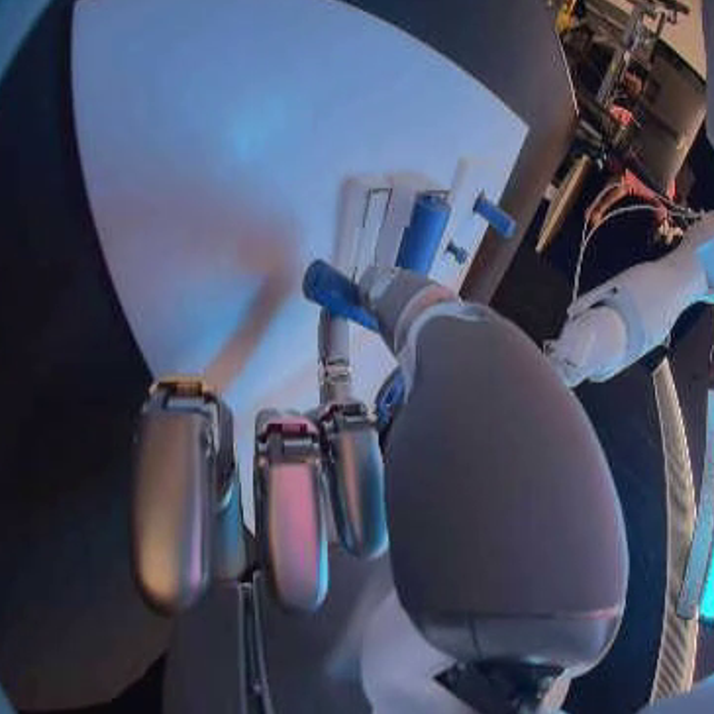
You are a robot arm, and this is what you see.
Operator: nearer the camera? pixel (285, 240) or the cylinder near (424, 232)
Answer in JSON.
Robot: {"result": "pixel (285, 240)"}
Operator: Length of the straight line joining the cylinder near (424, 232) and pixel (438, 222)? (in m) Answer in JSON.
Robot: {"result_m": 0.01}
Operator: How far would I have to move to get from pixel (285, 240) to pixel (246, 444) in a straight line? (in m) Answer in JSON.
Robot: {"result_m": 0.12}
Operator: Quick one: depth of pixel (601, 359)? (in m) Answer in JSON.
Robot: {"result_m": 0.27}
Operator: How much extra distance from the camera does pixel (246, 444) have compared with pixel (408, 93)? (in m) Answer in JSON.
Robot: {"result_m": 0.06}
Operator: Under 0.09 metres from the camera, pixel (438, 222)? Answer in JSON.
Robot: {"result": false}
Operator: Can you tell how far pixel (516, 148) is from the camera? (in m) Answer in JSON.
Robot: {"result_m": 0.25}
